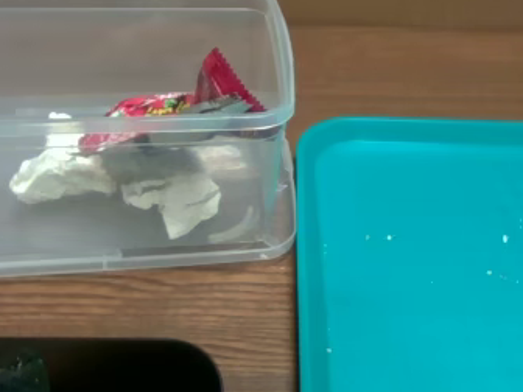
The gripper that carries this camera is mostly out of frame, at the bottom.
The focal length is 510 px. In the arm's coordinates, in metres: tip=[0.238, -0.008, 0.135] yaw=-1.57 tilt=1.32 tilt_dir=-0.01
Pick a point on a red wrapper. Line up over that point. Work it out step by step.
Red wrapper: pixel (221, 89)
Where the gripper would land: below the picture
Error right in the picture ≈ -0.032 m
Error up in the picture ≈ 0.165 m
Picture right, in the arm's axes = (cos(yaw), sin(yaw)) = (cos(-1.57), sin(-1.57)) = (0.001, -1.000)
Picture up, in the arm's axes = (-sin(yaw), cos(yaw)) = (1.000, 0.001)
Move = error right · picture right + error up · picture up = -0.032 · (0.001, -1.000) + 0.165 · (1.000, 0.001) = (0.165, 0.032) m
Target = tip + move = (0.238, -0.008) + (0.165, 0.032) = (0.403, 0.024) m
Length of the move = √(0.165² + 0.032²) = 0.168 m
Lined up already (within 0.02 m)? 0.168 ≥ 0.02, so no
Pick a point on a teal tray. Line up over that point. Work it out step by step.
Teal tray: pixel (515, 243)
Where the gripper would land: below the picture
Error right in the picture ≈ 0.153 m
Error up in the picture ≈ 0.180 m
Picture right, in the arm's axes = (cos(yaw), sin(yaw)) = (cos(-1.57), sin(-1.57)) = (0.001, -1.000)
Picture up, in the arm's axes = (-sin(yaw), cos(yaw)) = (1.000, 0.001)
Move = error right · picture right + error up · picture up = 0.153 · (0.001, -1.000) + 0.180 · (1.000, 0.001) = (0.180, -0.153) m
Target = tip + move = (0.238, -0.008) + (0.180, -0.153) = (0.418, -0.161) m
Length of the move = √(0.180² + (-0.153)²) = 0.236 m
Lined up already (within 0.02 m)? 0.236 ≥ 0.02, so no
